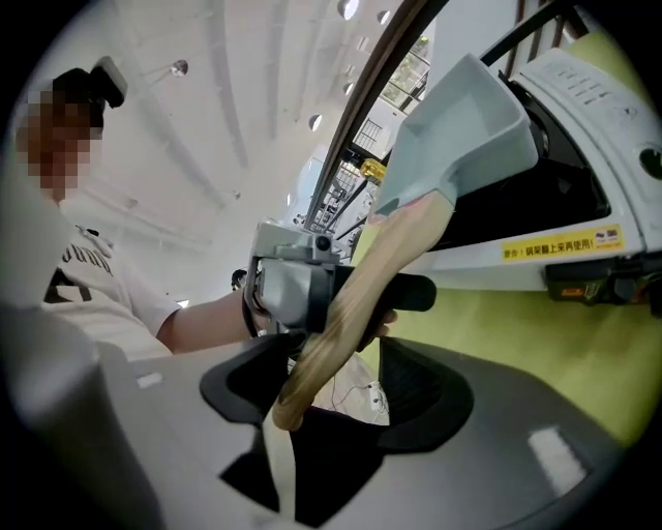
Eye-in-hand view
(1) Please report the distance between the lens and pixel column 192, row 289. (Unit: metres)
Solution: 3.468 metres.
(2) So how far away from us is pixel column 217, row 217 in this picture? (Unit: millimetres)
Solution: The depth is 3808 millimetres.
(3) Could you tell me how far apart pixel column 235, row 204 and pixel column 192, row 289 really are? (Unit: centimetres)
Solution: Approximately 273.4 centimetres.
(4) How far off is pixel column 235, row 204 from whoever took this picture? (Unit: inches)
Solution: It's about 160.5 inches away.
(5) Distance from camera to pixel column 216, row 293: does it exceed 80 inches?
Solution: yep
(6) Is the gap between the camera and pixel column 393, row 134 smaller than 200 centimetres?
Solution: nope
